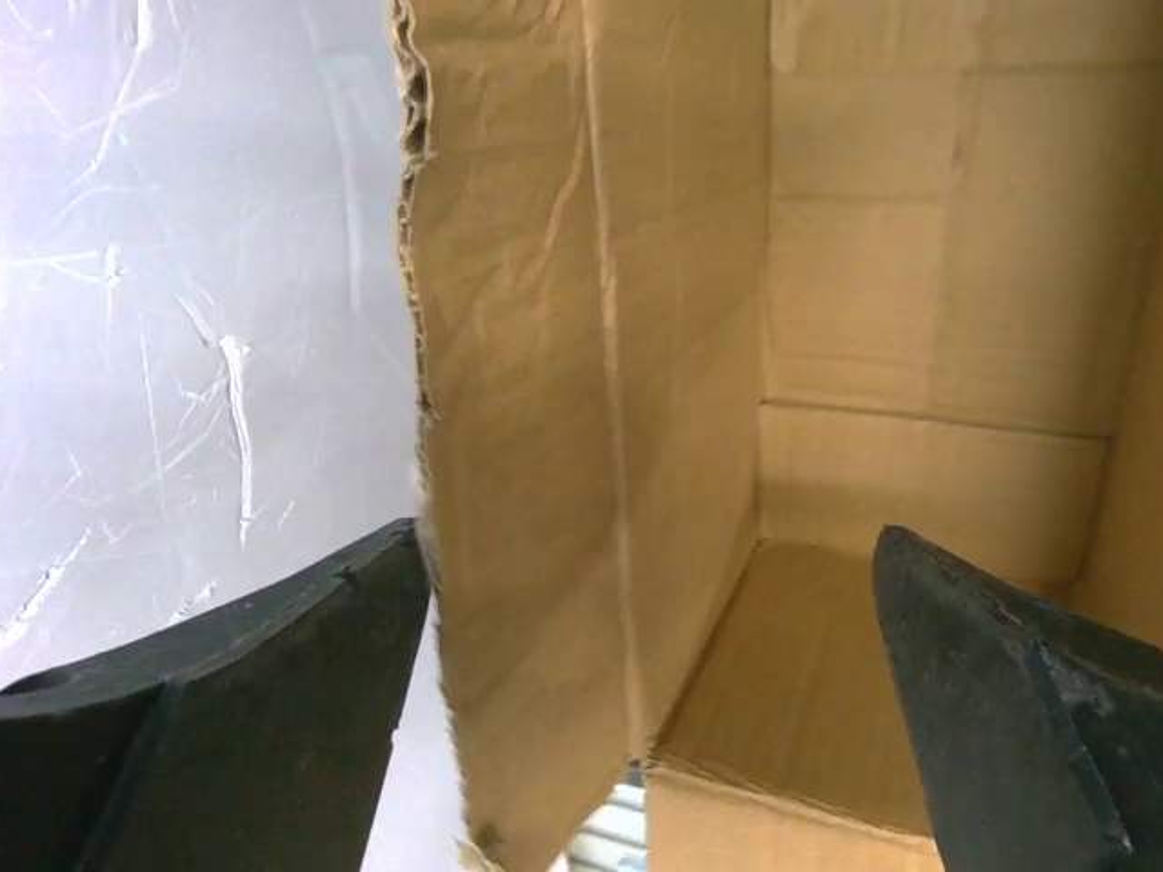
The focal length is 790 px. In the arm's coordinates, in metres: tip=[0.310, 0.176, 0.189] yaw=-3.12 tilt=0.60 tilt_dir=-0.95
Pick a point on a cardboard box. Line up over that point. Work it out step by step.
Cardboard box: pixel (956, 267)
Where the gripper would land: (815, 331)
Error right in the picture ≈ 0.047 m
Error up in the picture ≈ 0.027 m
Picture right, in the arm's axes = (cos(yaw), sin(yaw)) = (cos(-3.12), sin(-3.12)) = (-1.000, -0.022)
Picture up, in the arm's axes = (-sin(yaw), cos(yaw)) = (0.022, -1.000)
Move = error right · picture right + error up · picture up = 0.047 · (-1.000, -0.022) + 0.027 · (0.022, -1.000) = (-0.046, -0.028) m
Goal = tip + move = (0.310, 0.176) + (-0.046, -0.028) = (0.264, 0.148) m
Distance to move = √((-0.046)² + (-0.028)²) = 0.054 m
Already lined up (within 0.02 m)? 0.054 ≥ 0.02, so no
